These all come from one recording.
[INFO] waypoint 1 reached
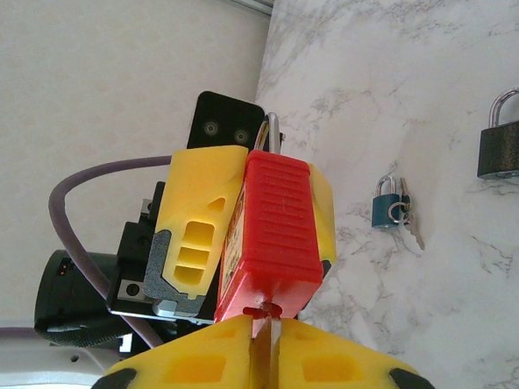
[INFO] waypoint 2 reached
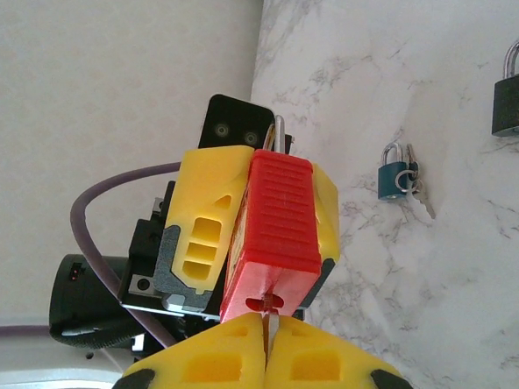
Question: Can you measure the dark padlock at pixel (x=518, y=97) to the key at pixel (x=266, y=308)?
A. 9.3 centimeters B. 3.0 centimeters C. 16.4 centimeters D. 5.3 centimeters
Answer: C

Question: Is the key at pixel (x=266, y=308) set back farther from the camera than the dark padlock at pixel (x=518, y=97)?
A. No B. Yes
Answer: A

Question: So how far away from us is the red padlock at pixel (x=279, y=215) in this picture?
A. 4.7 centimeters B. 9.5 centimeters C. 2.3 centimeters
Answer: B

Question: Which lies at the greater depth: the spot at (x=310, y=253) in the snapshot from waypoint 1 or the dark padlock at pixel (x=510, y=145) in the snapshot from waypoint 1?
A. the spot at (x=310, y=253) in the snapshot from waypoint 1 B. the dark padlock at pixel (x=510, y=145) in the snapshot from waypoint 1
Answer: B

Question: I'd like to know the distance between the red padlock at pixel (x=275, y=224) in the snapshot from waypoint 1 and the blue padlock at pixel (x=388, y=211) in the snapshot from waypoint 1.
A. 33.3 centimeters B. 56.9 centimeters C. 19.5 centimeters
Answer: C

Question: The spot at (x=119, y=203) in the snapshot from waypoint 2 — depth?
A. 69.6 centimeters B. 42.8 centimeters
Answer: A

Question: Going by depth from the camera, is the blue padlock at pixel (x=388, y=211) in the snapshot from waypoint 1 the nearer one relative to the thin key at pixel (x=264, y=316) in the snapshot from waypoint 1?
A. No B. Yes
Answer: A

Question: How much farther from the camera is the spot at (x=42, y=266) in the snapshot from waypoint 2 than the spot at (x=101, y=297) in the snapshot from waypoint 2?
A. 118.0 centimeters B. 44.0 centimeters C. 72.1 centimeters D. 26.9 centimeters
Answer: B

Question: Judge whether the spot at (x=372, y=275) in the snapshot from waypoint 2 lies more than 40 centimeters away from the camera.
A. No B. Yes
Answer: A

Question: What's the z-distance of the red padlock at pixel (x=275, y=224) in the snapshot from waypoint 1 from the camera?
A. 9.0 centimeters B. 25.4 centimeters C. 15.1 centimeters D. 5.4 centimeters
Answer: A

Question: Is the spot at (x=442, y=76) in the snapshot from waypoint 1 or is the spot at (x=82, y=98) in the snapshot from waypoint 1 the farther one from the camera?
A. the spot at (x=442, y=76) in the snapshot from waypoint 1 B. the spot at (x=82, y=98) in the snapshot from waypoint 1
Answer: B

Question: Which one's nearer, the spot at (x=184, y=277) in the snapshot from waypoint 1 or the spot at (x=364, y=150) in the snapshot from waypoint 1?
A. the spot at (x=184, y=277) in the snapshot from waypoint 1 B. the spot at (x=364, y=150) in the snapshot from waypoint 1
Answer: A

